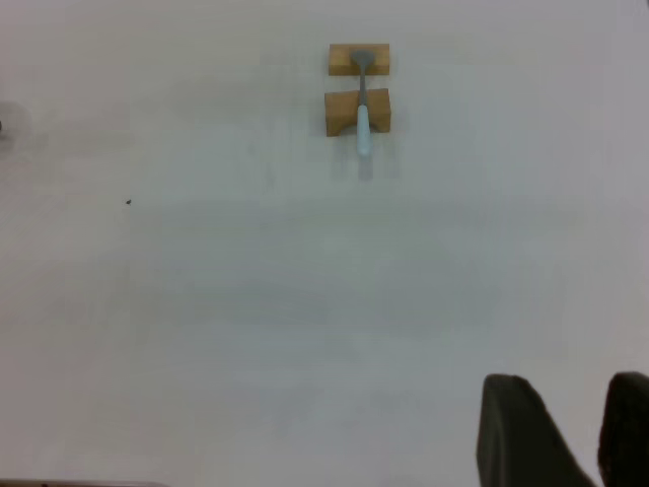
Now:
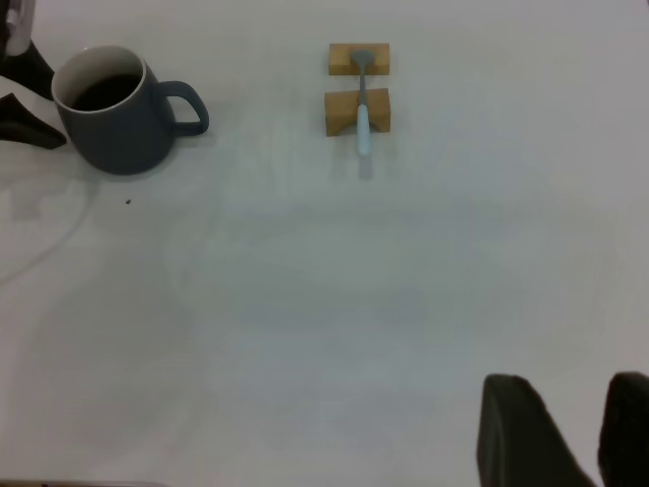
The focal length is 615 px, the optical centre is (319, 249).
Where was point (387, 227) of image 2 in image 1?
[387, 227]
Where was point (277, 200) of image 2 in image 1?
[277, 200]
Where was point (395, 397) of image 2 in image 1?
[395, 396]
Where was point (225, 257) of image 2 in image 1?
[225, 256]
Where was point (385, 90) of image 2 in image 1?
[386, 91]
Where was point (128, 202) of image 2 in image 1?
[128, 202]
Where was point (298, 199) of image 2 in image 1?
[298, 199]
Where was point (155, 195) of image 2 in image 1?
[155, 194]
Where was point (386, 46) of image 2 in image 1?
[387, 46]
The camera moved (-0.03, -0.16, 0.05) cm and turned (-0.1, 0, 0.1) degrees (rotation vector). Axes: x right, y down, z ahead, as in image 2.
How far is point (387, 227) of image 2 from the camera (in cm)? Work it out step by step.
In image 1: (387, 227)
Lens distortion: small
Corrected for the turn = (387, 227) rotated by (0.1, 0, -0.1) degrees = (387, 226)
Shift in y = 226 - 227 = -1 px, too small to triangulate
Depth ~ 54.2 cm
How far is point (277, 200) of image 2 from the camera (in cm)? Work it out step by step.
In image 1: (277, 200)
Lens distortion: small
Corrected for the turn = (277, 200) rotated by (0.1, 0, -0.1) degrees = (277, 199)
Shift in y = 199 - 200 = -1 px, too small to triangulate
Depth ~ 55.9 cm
